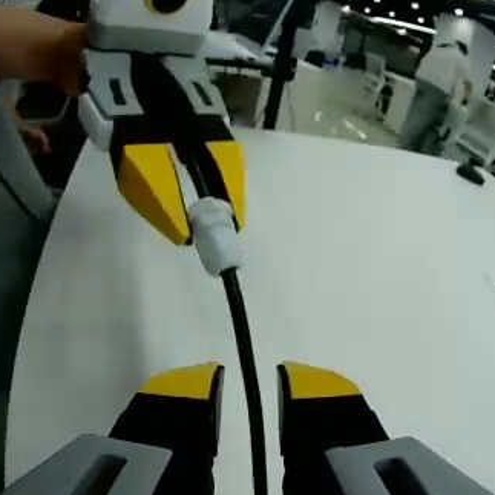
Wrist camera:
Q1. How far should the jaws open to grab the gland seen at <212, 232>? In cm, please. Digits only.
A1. 2

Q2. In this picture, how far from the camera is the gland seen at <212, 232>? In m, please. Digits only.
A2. 0.13

